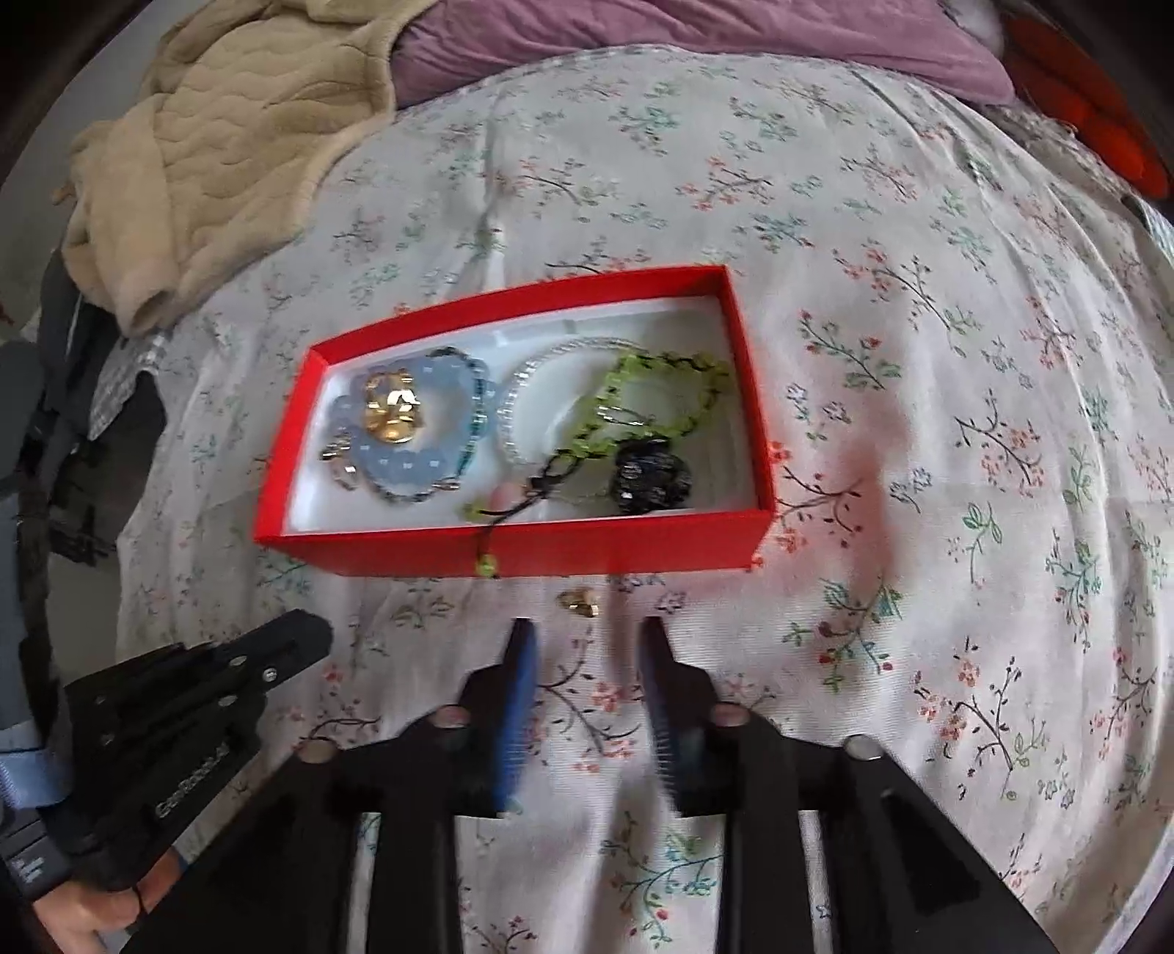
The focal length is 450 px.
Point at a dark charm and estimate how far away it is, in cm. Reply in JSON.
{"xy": [650, 478], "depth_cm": 12.6}
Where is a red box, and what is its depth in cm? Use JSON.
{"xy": [662, 541], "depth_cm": 12.4}
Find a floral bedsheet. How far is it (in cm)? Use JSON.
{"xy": [960, 584], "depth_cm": 12.5}
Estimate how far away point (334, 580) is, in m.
0.188
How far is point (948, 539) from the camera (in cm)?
13.0
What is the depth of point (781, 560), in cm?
15.2
